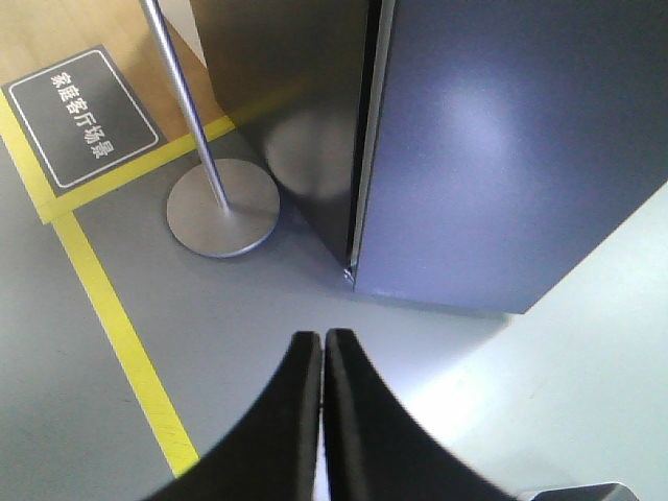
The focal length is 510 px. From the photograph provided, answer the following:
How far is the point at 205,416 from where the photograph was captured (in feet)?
3.438

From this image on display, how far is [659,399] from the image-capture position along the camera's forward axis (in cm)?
103.0

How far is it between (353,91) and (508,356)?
71.7cm

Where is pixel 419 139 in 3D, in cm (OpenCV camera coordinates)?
(12.4, -11.6, 63.3)

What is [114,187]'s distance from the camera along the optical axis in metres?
1.279

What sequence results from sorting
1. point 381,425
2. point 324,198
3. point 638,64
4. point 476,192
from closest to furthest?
point 381,425 → point 638,64 → point 476,192 → point 324,198

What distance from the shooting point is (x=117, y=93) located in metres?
1.408

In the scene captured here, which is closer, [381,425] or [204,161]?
[381,425]

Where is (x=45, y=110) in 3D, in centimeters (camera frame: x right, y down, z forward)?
(-74.0, -33.3, 139.7)

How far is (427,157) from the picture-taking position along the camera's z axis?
0.649m

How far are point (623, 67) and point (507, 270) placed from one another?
1.619 ft

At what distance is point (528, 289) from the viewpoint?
38.72 inches

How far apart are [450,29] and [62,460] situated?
1.053 metres

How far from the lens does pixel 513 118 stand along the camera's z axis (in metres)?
0.563

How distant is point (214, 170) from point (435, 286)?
511mm

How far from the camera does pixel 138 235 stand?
1.217 m

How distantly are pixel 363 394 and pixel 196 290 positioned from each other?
1114 mm

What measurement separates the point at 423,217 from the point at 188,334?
0.608 m

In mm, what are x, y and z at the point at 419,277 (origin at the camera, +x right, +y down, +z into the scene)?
(199, 89, 1012)

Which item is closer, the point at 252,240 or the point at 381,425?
the point at 381,425

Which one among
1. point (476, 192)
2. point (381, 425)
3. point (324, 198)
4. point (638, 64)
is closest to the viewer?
point (381, 425)

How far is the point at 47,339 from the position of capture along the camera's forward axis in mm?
1125
